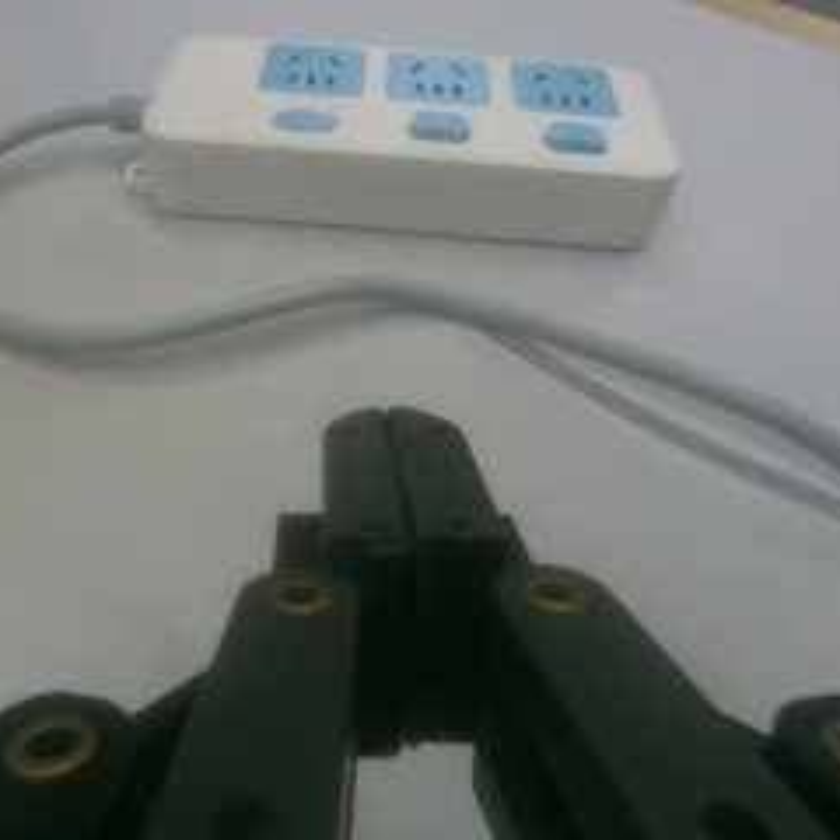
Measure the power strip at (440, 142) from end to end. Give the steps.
Real size ≈ 16.2 cm
Edges: (145, 119), (676, 162)
Apparent size = √((676 − 145)² + (162 − 119)²) = 533 px
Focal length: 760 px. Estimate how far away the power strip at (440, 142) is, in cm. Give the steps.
Distance = focal length × real size / apparent size = 760 × 16.2 / 533 = 23.1 cm
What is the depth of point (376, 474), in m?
0.10
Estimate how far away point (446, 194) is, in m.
0.23
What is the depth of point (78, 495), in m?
0.18
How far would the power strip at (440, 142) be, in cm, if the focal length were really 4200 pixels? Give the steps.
Distance = focal length × real size / apparent size = 4200 × 16.2 / 533 = 127.7 cm
